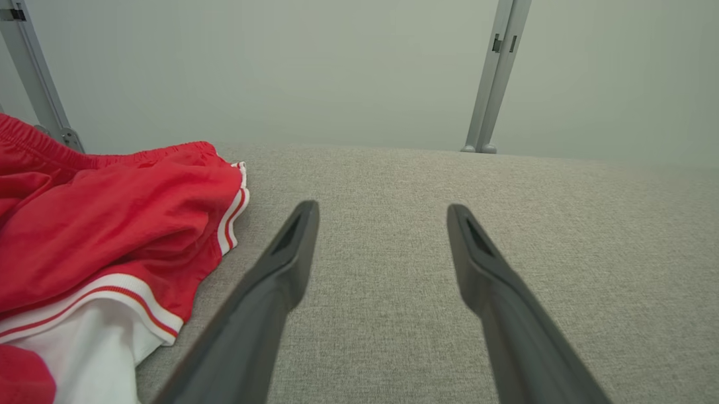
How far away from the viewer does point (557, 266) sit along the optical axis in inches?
10.20

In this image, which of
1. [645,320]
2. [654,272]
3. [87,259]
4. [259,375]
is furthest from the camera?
[654,272]

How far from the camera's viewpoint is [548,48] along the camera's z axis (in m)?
0.657

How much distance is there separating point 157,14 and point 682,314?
885 mm

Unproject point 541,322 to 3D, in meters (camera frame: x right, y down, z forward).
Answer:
(0.037, 0.024, 0.063)

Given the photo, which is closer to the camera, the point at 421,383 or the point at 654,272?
the point at 421,383

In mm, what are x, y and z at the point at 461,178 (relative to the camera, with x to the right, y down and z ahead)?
(120, -27, 373)

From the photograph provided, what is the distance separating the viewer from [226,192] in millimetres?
234

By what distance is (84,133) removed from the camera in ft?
2.513

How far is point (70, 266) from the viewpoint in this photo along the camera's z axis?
17.5 centimetres

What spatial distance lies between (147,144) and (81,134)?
160mm

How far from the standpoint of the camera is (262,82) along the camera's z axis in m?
0.698

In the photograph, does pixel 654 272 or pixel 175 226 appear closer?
pixel 175 226

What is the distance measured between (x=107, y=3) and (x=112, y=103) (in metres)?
0.210

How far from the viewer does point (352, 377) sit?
0.616ft

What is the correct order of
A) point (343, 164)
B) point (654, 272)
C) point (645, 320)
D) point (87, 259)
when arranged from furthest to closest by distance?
point (343, 164), point (654, 272), point (645, 320), point (87, 259)

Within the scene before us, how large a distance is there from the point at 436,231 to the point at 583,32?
25.79 inches

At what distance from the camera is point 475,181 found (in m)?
0.369

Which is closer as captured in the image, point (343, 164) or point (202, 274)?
point (202, 274)

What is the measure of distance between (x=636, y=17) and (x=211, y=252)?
88.9cm

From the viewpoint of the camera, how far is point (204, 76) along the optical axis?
0.692 meters

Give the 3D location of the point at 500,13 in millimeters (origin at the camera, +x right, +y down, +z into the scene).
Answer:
(282, -378, 618)

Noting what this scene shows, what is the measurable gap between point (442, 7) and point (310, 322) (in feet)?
2.103
